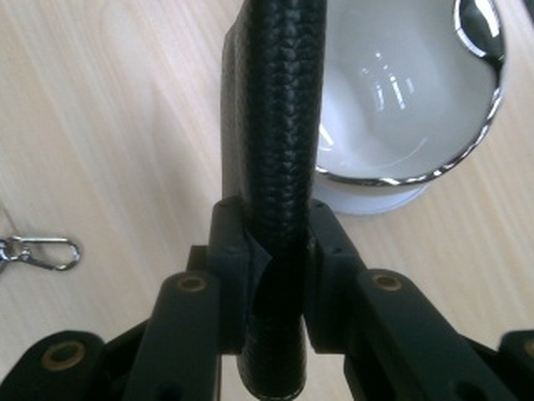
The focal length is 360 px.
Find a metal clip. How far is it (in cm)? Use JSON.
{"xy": [22, 246], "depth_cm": 23.7}
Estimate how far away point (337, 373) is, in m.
0.27
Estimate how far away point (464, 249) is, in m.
0.30
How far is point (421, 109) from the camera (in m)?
0.23
